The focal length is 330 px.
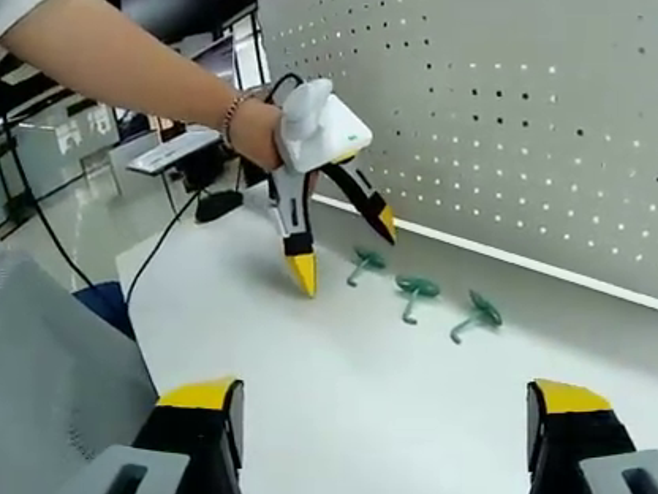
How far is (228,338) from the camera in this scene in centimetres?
31.8

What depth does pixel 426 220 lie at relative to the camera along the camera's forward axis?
399 mm

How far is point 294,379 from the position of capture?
0.859 feet

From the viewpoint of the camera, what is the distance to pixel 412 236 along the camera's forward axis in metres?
0.411

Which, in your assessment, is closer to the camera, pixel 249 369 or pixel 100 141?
pixel 249 369

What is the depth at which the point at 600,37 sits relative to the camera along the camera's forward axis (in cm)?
15.2

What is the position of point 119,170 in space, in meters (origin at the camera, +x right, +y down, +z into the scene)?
(-2.662, -0.890, 3.519)

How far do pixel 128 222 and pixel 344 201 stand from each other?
114.66 inches

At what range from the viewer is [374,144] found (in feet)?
1.332

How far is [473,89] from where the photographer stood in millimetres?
268

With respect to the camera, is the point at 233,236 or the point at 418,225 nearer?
the point at 418,225

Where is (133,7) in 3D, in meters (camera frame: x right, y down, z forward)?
(-0.642, -0.703, 0.698)

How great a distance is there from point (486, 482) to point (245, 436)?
17.1cm

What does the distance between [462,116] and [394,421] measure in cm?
27.9

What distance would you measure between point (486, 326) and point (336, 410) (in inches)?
5.72

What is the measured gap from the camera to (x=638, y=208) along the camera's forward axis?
0.623ft

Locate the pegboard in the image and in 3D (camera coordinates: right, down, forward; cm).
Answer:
[598, 108], at (21.0, -10.9, 18.4)
